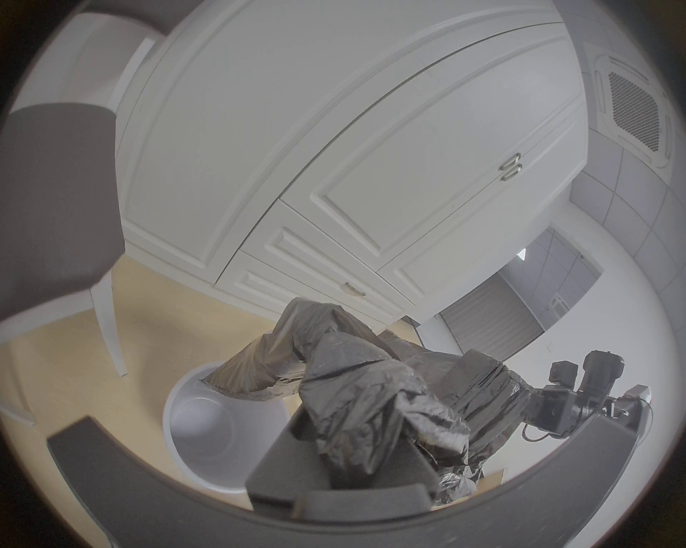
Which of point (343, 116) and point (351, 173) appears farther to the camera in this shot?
point (351, 173)

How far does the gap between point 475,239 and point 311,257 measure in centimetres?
63.9

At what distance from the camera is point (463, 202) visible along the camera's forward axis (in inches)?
19.73

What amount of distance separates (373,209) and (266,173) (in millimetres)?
277

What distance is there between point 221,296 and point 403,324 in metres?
2.04

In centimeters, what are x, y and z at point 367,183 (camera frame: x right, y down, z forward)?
(6.0, -22.0, 41.5)

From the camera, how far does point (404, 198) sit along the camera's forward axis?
462mm

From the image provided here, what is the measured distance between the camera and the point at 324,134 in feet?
1.04

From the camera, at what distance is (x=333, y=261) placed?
56.6 centimetres

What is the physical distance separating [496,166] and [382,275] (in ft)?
1.78

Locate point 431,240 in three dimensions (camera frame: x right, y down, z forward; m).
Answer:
(0.305, -0.119, 0.592)

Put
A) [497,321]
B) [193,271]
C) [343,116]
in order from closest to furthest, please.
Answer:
[343,116], [193,271], [497,321]

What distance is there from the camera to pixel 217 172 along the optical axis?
31.5cm

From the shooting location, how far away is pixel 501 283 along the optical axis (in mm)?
4939

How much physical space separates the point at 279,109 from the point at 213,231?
323 mm

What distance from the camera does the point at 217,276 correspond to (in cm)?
50.8

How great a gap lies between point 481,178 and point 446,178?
0.15 meters

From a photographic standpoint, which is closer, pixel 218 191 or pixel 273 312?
pixel 218 191

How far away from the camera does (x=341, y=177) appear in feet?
1.29

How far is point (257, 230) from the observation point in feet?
1.44

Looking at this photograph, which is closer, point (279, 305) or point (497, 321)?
point (279, 305)

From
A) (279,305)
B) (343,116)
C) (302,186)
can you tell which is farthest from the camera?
(279,305)

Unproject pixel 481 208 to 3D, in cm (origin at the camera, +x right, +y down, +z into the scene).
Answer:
(48.7, -23.4, 53.2)
